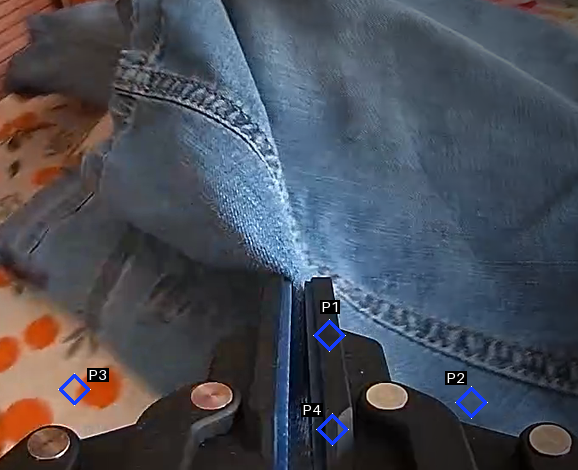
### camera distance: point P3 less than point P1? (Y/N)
N.

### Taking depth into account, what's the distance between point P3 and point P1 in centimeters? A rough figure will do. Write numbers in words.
Fifteen centimetres.

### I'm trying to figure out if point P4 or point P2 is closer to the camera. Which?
Point P4.

